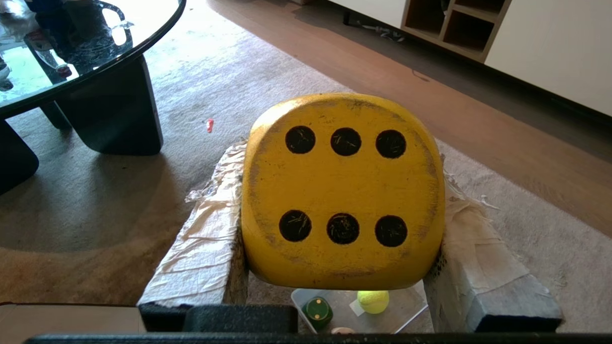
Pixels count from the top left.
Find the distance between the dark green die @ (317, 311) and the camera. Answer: The depth is 0.658 meters.
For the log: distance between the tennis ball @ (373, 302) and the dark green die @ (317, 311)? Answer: About 0.120 meters, straight-line.
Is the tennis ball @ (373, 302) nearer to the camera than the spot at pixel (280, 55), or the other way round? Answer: It looks like the tennis ball @ (373, 302) is nearer.
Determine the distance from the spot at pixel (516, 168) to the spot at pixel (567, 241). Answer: Roughly 0.260 meters.
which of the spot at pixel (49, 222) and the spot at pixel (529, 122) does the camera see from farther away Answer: The spot at pixel (529, 122) is more distant.
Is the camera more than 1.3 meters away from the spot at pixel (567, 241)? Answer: No
